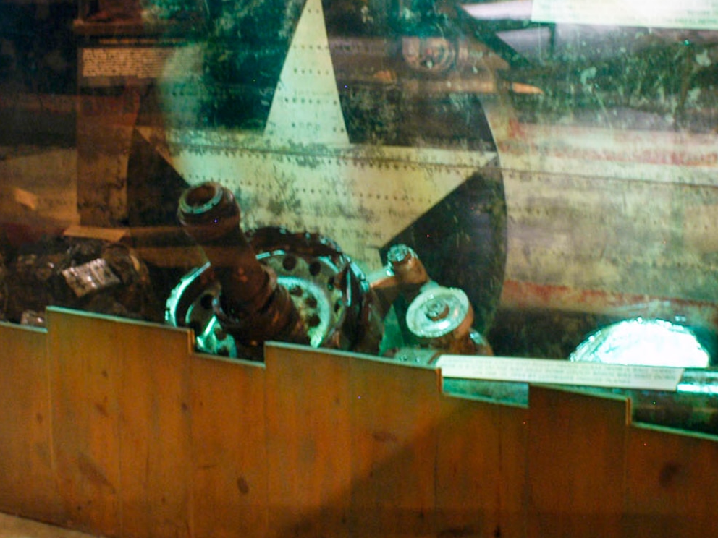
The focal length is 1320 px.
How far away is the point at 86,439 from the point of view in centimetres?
294

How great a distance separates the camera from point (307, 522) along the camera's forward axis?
2.69 m

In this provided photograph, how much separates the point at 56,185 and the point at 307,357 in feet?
2.47

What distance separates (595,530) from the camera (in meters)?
2.41

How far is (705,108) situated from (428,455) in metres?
0.83

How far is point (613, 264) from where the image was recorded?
2385 mm

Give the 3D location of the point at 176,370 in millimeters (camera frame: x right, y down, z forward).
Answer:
(-382, 212, 2763)

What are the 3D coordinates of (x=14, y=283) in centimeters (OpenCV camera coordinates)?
(-79, 3, 303)

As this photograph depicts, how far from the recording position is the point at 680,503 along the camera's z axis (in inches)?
91.3

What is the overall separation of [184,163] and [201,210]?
0.36ft

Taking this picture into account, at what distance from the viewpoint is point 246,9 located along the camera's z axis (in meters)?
2.62

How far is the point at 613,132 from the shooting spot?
2.34m

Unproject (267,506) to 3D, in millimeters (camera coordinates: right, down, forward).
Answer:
(-189, 491, 2736)

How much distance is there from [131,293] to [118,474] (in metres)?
0.41

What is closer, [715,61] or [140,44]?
[715,61]

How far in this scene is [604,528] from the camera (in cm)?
240

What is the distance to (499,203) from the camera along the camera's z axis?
2.46m

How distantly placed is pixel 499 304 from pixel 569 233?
196mm

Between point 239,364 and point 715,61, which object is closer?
point 715,61

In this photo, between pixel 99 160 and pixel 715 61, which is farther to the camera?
pixel 99 160

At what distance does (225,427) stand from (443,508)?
0.50m
